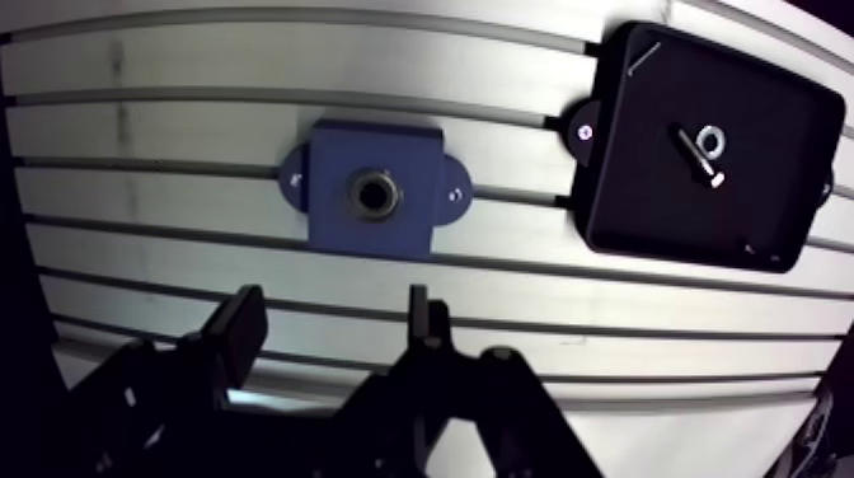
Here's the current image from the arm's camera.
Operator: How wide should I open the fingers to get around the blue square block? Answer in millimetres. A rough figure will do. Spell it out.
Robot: Seventy-four millimetres
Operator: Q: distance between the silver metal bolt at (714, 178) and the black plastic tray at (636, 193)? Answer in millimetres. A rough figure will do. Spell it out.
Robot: Fifty-six millimetres
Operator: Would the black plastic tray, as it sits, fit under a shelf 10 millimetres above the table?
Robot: No
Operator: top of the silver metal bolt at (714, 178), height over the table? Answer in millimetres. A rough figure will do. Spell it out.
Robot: Twenty-one millimetres
